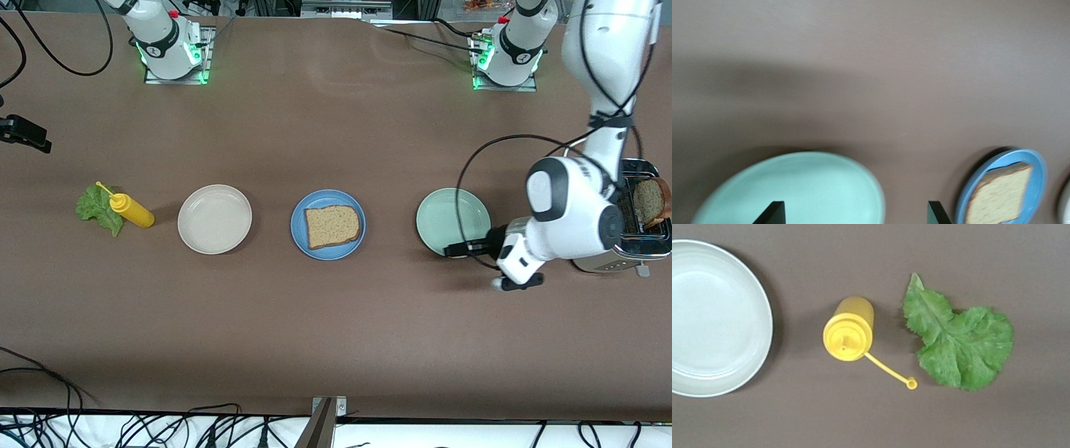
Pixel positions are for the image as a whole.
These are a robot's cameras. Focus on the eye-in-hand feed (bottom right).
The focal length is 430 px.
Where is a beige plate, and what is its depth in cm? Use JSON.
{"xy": [693, 318], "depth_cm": 54.3}
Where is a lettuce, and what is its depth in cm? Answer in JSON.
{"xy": [959, 337], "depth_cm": 53.7}
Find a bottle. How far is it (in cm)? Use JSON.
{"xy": [849, 330], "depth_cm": 39.7}
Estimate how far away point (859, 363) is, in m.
0.563
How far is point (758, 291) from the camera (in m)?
0.520
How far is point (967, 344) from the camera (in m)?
0.540
